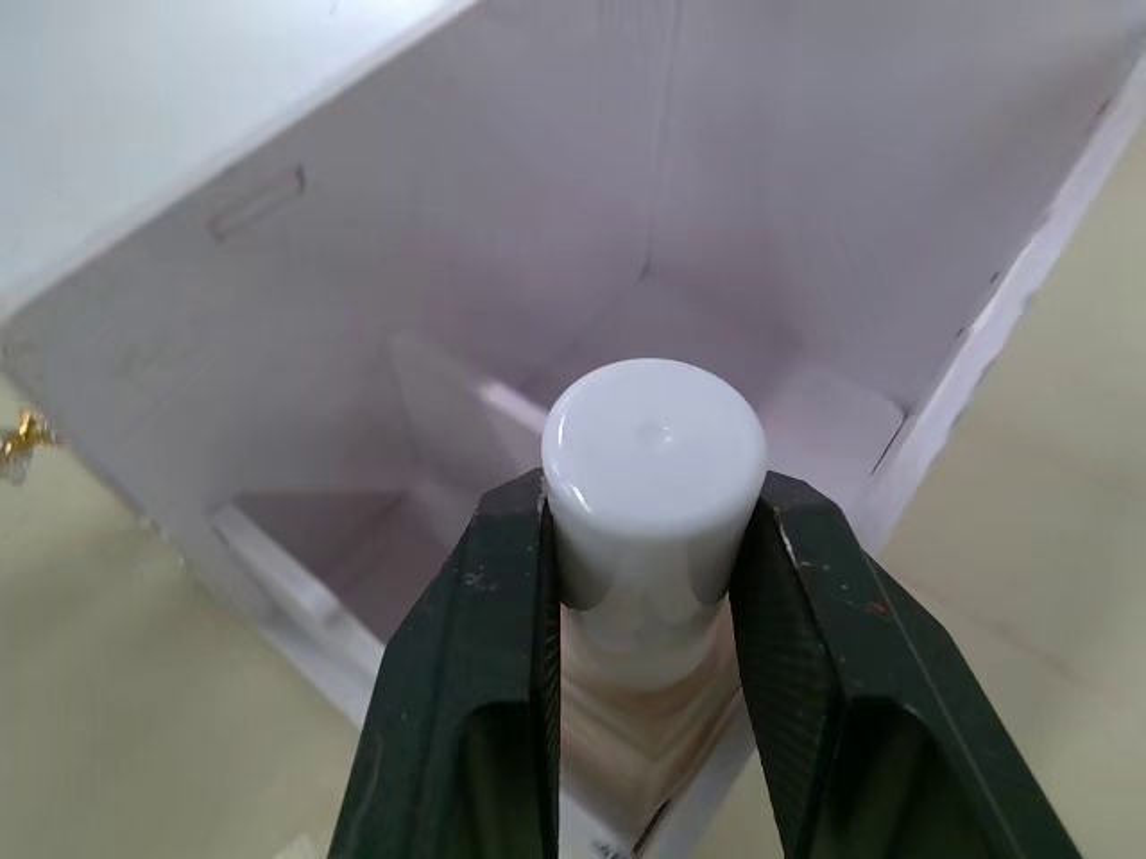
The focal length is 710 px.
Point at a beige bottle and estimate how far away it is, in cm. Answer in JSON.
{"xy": [652, 441], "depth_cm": 8.0}
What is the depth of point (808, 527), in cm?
7.6
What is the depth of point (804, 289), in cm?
21.9
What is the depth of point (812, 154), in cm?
19.0
